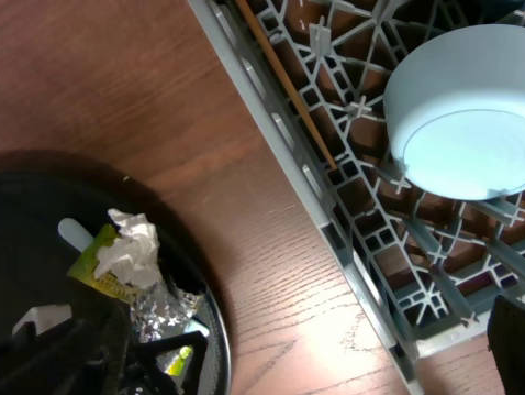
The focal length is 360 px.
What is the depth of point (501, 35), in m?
0.189
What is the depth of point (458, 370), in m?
0.072
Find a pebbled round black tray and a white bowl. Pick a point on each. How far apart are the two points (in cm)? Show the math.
Pebbled round black tray: at (17, 256), depth: about 34.7 cm
White bowl: at (482, 89), depth: about 18.3 cm
Gap in the image plane: about 39.4 cm
Depth gap = 34.7 - 18.3 = 16.4 cm
Straight-line distance = sqrt(gap in the image plane^2 + depth gap^2) = sqrt(39.4^2 + 16.4^2) = 42.7 cm
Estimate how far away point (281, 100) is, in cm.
27.3
